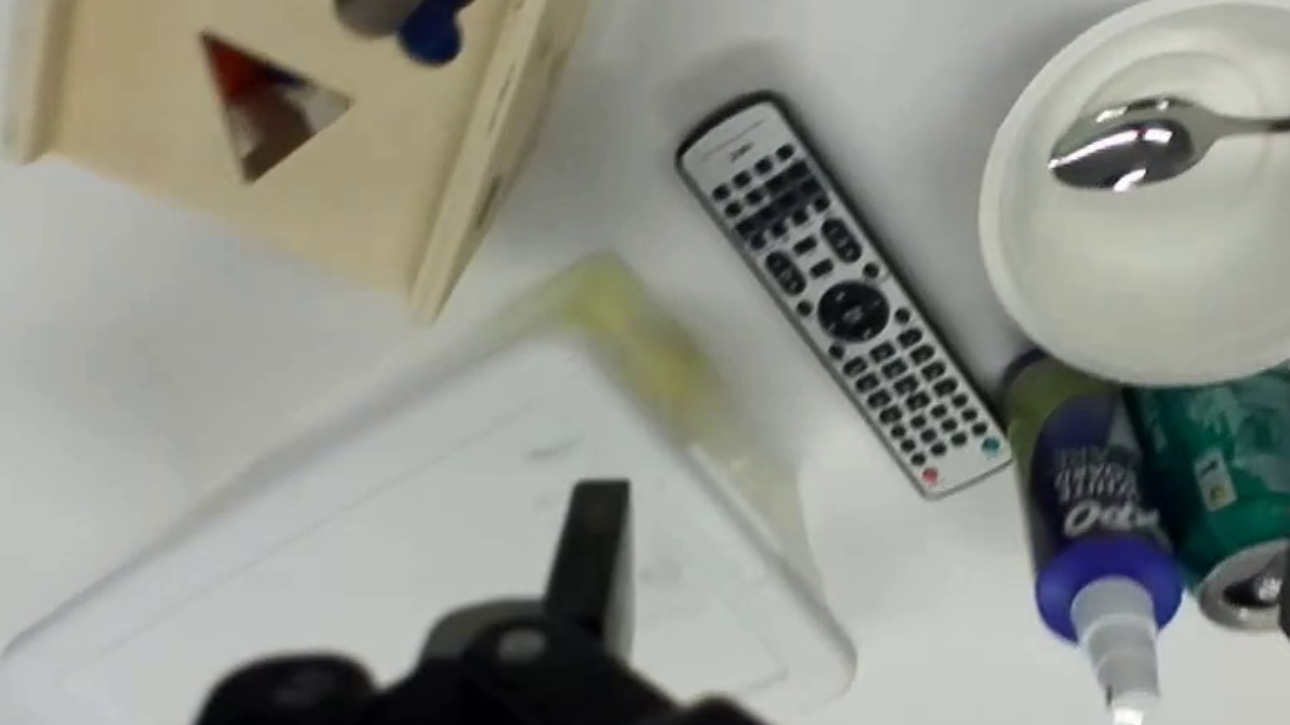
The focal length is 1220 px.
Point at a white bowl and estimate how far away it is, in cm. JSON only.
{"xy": [1179, 281], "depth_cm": 48.9}
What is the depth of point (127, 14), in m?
0.355
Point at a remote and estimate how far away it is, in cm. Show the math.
Pixel: (752, 165)
Edge pixels: (800, 334), (892, 265)
Span in pixels = sqrt((892 - 800)^2 + (334 - 265)^2) = 115 px
Actual span ≈ 4.9 cm
Depth = focal length * actual span / span in pixels = 1220 * 4.9 / 115 = 52.0 cm
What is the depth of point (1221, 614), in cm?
45.9
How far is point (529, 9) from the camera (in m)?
0.336
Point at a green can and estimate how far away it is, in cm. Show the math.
Pixel: (1230, 436)
Edge pixels: (1216, 384), (1278, 619)
Span in pixels = sqrt((1278 - 1216)^2 + (619 - 384)^2) = 243 px
Actual span ≈ 9.1 cm
Depth = focal length * actual span / span in pixels = 1220 * 9.1 / 243 = 45.7 cm
